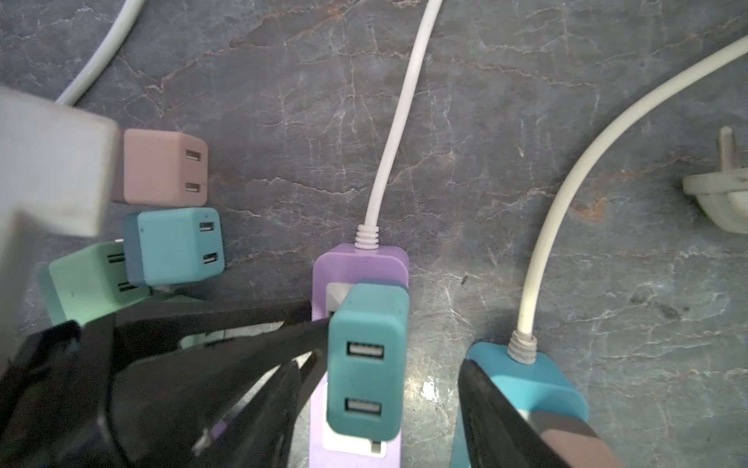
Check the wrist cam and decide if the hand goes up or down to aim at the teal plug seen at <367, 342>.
Aiming the end effector at the teal plug seen at <367, 342> requires, in the camera image, a move up.

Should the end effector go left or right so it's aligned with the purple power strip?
To center on the purple power strip, the arm must translate left.

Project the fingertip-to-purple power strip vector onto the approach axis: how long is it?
Looking down the gripper's axis, the fingertips are behind the purple power strip by 1.9 inches.

